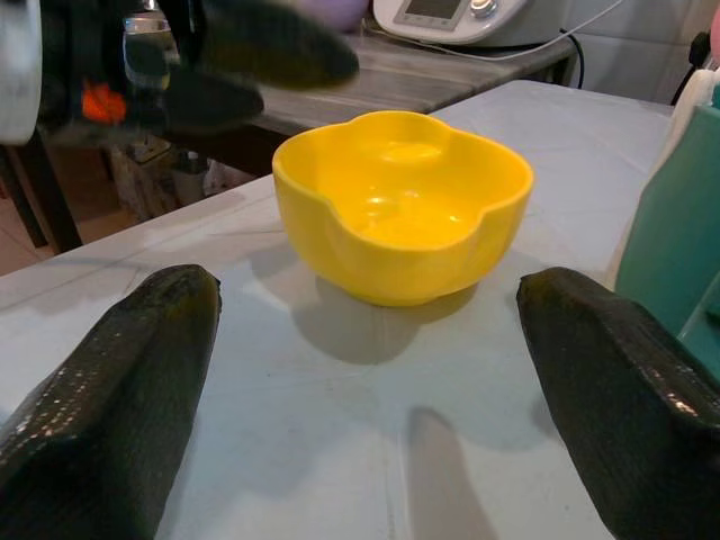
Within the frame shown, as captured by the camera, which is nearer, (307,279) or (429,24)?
(307,279)

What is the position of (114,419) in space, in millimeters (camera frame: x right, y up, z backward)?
(-31, -20, -59)

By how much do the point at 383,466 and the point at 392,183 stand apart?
15.6 centimetres

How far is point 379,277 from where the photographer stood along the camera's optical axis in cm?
16.4

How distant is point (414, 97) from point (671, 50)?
0.58 meters

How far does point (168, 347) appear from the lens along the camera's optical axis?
73 millimetres

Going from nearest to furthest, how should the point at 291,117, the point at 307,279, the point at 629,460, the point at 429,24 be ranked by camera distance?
1. the point at 629,460
2. the point at 307,279
3. the point at 291,117
4. the point at 429,24

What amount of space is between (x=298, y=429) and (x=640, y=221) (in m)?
0.14

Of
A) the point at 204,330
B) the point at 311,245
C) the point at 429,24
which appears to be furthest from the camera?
the point at 429,24

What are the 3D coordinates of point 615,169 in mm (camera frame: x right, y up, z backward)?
(204, 74, -361)

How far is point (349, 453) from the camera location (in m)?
0.15

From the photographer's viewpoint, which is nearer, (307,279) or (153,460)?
(153,460)

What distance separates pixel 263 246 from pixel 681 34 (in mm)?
885

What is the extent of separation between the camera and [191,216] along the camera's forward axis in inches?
10.77

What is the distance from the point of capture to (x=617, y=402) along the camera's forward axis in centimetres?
6.7

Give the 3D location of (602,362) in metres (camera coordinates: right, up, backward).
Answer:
(0.038, -0.015, -0.070)

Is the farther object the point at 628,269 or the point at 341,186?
the point at 341,186

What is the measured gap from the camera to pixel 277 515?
0.13 meters

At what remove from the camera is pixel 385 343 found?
7.48 inches

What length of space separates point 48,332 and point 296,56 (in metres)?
0.15

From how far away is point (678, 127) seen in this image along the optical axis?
13.9 cm

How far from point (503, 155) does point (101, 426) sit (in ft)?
0.65

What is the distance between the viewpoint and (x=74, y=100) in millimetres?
138
